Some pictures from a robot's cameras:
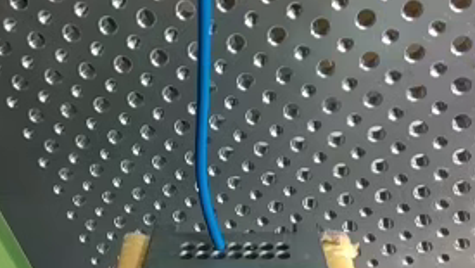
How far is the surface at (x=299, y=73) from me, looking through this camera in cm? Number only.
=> 26
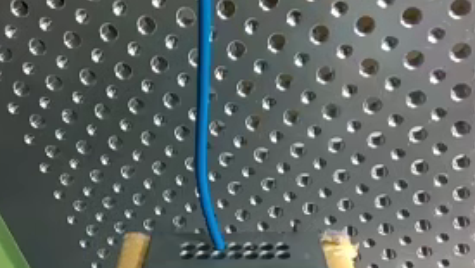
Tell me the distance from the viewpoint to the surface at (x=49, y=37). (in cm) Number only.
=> 27
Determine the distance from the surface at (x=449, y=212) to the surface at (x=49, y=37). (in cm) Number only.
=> 23
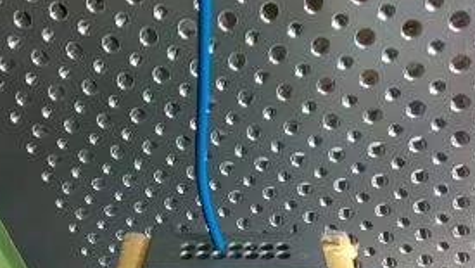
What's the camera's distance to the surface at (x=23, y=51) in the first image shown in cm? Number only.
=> 27
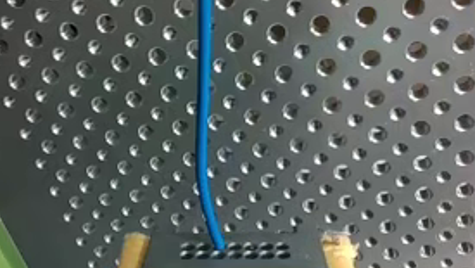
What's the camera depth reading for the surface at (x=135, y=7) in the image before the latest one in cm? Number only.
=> 25
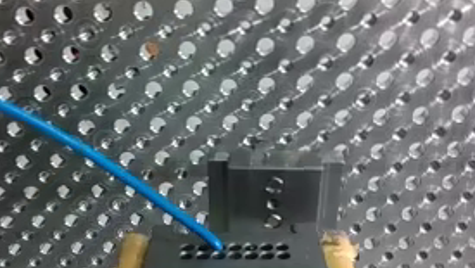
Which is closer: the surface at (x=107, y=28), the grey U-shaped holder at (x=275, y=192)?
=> grey U-shaped holder at (x=275, y=192)
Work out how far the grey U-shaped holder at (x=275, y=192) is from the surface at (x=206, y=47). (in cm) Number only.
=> 12
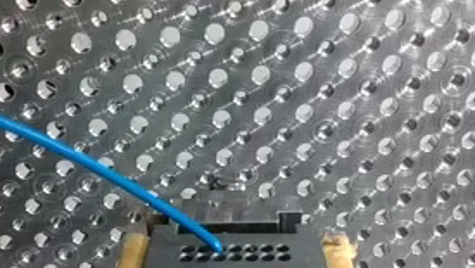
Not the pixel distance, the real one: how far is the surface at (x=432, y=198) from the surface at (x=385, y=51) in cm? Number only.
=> 8
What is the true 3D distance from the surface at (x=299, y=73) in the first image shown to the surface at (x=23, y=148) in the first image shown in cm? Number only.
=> 17
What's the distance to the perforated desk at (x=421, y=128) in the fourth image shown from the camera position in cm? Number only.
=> 26
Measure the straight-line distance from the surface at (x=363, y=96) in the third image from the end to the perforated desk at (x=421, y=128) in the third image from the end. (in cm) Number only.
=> 4
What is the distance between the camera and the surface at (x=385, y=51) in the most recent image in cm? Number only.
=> 24
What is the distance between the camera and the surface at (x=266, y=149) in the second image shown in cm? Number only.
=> 28
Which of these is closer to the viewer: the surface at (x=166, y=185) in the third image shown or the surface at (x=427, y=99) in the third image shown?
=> surface at (x=427, y=99) in the third image shown
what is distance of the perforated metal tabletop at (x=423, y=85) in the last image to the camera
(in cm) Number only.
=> 24
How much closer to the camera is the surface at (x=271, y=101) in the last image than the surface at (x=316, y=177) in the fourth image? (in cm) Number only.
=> 4
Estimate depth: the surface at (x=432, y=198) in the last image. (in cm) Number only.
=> 26
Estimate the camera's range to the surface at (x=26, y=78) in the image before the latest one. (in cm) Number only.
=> 28
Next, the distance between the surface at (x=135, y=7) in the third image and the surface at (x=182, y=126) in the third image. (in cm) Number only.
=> 7
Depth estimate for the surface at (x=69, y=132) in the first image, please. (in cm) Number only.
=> 29
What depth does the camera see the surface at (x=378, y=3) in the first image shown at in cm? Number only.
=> 24
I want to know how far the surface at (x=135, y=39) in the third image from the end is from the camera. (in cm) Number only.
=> 26
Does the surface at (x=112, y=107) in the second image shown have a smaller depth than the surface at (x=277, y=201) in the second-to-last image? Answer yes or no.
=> No.
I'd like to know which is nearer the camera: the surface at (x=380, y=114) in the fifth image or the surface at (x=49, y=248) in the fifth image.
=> surface at (x=380, y=114) in the fifth image
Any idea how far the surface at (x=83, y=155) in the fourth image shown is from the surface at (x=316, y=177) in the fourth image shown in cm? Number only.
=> 13
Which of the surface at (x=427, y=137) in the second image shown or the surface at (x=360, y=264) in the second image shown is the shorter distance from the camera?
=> surface at (x=427, y=137) in the second image shown
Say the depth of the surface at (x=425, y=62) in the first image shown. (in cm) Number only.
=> 25
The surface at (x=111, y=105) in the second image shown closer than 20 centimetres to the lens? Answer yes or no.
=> No.
